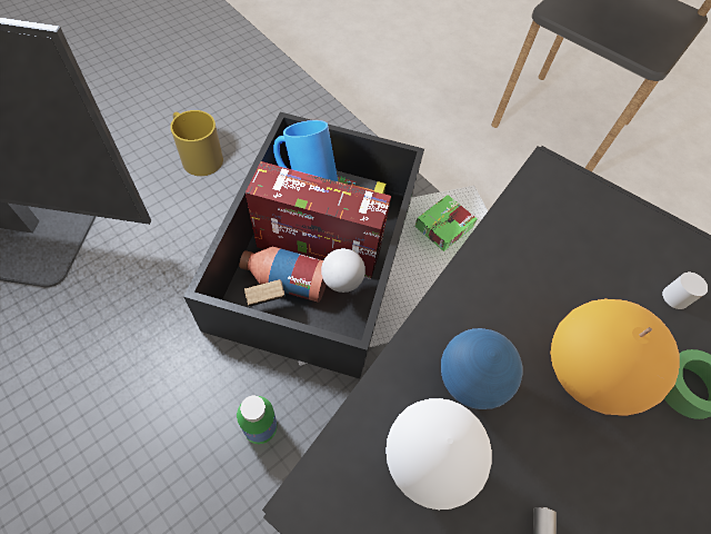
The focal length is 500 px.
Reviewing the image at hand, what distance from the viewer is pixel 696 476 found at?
0.36 meters

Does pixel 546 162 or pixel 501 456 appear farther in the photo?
pixel 546 162

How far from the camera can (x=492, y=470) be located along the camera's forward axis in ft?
1.16

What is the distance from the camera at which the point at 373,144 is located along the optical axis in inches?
34.03

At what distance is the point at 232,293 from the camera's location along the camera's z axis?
0.82m

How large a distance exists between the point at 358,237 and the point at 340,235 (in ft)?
0.09

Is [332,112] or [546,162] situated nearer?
[546,162]

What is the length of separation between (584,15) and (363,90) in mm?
806

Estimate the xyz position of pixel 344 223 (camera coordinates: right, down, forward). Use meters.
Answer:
(-0.015, -0.064, 0.731)

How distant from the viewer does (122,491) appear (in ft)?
2.18

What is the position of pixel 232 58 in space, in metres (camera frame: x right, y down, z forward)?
(-0.274, -0.465, 1.120)

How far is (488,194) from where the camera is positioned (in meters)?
1.75

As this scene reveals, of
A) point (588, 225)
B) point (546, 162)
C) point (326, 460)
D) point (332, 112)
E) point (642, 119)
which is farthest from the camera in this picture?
point (642, 119)

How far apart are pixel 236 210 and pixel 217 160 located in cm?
21.9

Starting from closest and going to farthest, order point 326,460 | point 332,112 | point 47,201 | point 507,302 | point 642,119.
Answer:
point 326,460, point 507,302, point 47,201, point 332,112, point 642,119

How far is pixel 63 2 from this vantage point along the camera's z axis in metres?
1.18

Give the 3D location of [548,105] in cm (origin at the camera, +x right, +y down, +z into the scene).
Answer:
(77.3, -64.8, 201.4)

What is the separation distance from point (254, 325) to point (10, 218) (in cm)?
46.2

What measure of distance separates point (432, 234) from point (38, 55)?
2.017 feet

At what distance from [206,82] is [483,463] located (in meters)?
1.01

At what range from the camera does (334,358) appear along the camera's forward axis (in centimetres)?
72.3

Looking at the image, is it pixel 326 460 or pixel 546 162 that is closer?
pixel 326 460

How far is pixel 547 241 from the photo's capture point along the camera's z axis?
1.497ft
